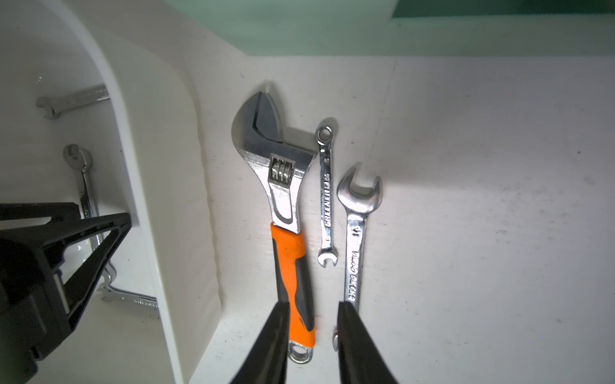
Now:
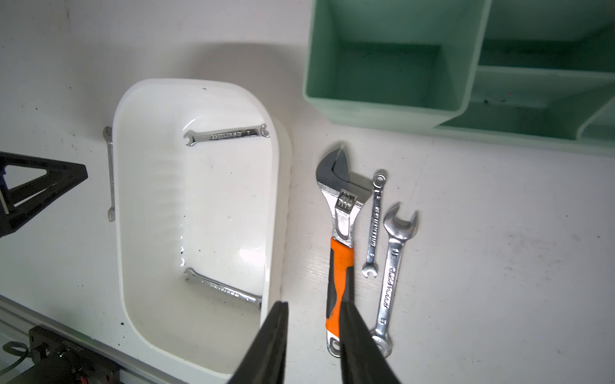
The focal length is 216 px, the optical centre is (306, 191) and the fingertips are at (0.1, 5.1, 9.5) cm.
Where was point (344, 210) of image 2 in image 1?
[281, 183]
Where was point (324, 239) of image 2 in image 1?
[264, 226]
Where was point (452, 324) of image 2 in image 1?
[434, 306]
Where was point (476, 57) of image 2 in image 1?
out of view
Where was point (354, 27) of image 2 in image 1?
out of view
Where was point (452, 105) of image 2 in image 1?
out of view
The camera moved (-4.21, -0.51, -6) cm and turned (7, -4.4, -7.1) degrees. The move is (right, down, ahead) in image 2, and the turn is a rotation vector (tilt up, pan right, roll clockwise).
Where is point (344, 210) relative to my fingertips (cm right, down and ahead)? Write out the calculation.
Match in image 1: (281, 183)
Lens distortion: small
Corrected for the turn = (281, 183) rotated by (-7, 4.4, 7.1) degrees = (297, 207)
Disparity in x = 297 - 344 = -47 px
Pixels from centre = 297 - 306 = -9 px
Depth = (focal length * move right - pixels from centre * move ahead) / disparity = (216 * (-4.21) - (-9) * (-6)) / (-47) = (-909.36 - 54) / (-47) = -963.36 / (-47) = 20.5 cm
Right of the camera = (x - centre x) * depth / focal length = (344 - 306) * 20.5 / 216 = 3.6 cm
Down from the camera = (y - centre y) * depth / focal length = (210 - 191) * 20.5 / 216 = 1.8 cm
Offset = (right, down, depth) - fingertips = (3.6, 1.8, 20.5) - (0.1, 5.1, 9.5) = (3.5, -3.3, 11.0) cm
If I closed now, would that point be between the fingertips? no
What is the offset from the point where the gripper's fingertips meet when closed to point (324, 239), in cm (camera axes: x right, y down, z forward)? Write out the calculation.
Match in image 1: (264, 226)
Lens distortion: small
Corrected for the turn = (264, 226) rotated by (-7, 4.4, 7.1) degrees = (274, 248)
Disparity in x = 274 - 324 = -50 px
Pixels from centre = 274 - 306 = -32 px
Depth = (focal length * move right - pixels from centre * move ahead) / disparity = (216 * (-4.21) - (-32) * (-6)) / (-50) = (-909.36 - 192) / (-50) = -1101.36 / (-50) = 22.0 cm
Right of the camera ~ 1.8 cm
Down from the camera ~ 4.6 cm
Offset = (right, down, depth) - fingertips = (1.8, 4.6, 22.0) - (0.1, 5.1, 9.5) = (1.7, -0.5, 12.5) cm
If I closed now, would that point be between the fingertips? no
